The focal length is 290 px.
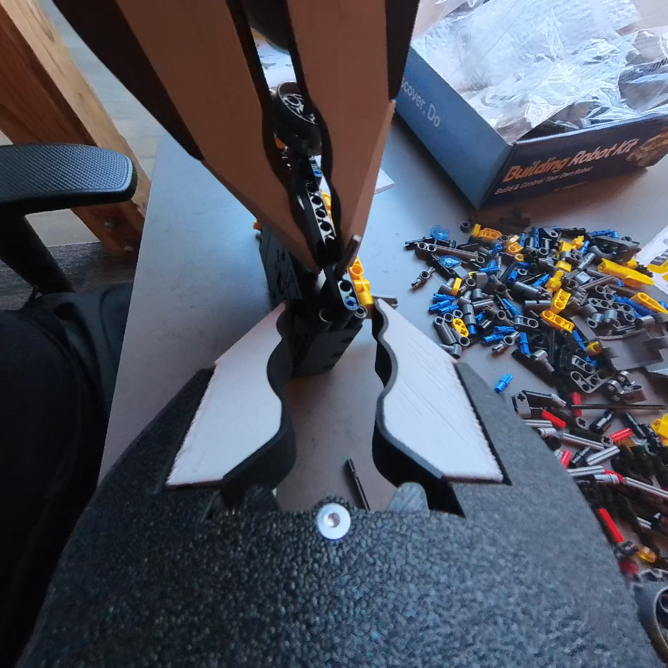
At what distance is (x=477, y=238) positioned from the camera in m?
0.244

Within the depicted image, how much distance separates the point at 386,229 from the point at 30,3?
0.973 metres

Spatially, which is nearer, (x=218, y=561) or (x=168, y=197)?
(x=218, y=561)

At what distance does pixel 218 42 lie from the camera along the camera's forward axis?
0.075m

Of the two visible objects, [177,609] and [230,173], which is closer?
[177,609]

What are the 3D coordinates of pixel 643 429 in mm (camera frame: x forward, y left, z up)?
(179, -193, -59)

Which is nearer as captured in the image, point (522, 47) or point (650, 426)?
point (650, 426)

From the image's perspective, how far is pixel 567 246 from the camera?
0.241m

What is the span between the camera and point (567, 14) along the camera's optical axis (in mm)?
297

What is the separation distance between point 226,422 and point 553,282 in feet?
0.819

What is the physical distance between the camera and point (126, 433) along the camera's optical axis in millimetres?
172

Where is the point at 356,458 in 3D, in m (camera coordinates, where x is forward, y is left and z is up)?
(0.171, -0.013, -0.073)

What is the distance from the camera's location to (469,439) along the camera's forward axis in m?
0.070

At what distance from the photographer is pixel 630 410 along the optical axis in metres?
0.187

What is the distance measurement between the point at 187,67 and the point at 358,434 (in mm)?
174

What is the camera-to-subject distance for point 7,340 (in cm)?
23.0

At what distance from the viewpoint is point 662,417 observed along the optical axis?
0.186m

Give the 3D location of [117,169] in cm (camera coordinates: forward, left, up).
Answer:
(31.5, 23.2, 17.7)

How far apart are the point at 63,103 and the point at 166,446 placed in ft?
3.315

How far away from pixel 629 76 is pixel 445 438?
388mm

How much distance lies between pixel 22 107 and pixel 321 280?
3.292ft

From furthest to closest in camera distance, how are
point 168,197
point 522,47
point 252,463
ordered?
point 522,47
point 168,197
point 252,463

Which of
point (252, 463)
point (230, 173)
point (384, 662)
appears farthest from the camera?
point (230, 173)
